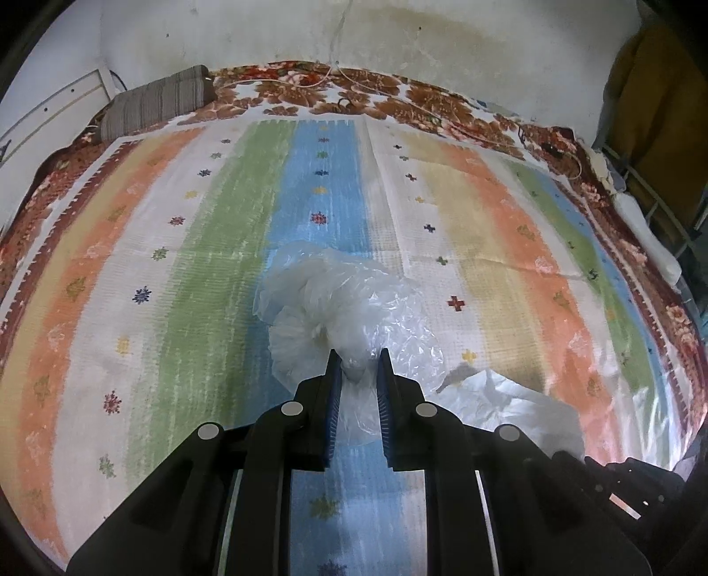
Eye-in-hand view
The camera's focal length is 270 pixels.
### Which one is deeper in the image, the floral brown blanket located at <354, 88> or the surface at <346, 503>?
the floral brown blanket located at <354, 88>

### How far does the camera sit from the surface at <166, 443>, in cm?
roughly 14.8 cm

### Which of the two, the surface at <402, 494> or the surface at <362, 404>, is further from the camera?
the surface at <402, 494>

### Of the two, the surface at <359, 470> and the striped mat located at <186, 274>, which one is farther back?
the striped mat located at <186, 274>

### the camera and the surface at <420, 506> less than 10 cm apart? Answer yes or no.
no

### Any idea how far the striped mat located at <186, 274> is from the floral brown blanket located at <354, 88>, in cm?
roughly 72.2 cm

